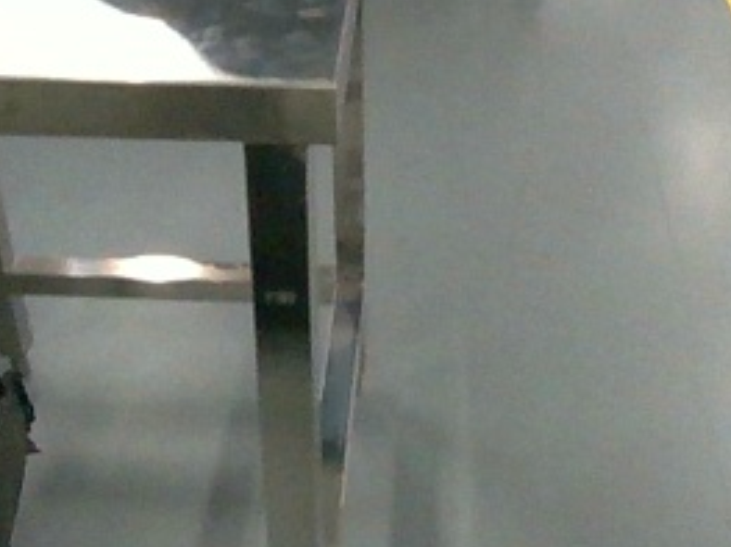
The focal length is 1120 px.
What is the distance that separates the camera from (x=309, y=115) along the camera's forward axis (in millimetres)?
609

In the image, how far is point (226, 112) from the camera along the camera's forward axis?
0.610m

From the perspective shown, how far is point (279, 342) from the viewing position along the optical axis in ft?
2.396

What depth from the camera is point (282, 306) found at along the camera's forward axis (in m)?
0.714
